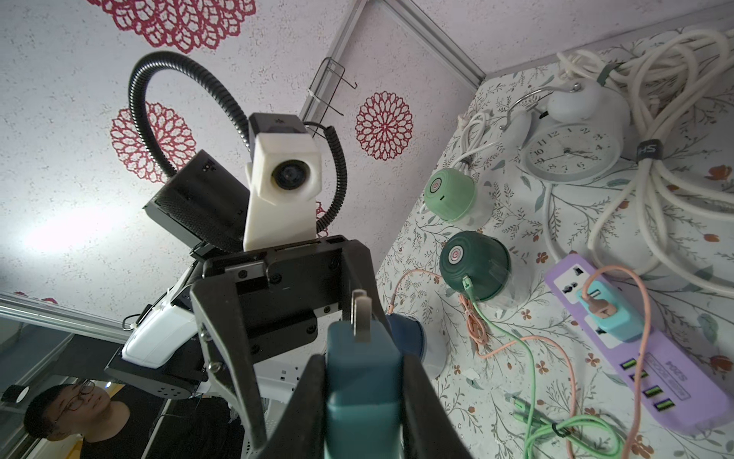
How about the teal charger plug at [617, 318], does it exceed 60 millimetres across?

nope

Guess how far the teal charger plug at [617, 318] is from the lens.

21.9 centimetres

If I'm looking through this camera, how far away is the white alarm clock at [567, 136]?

31.7 centimetres

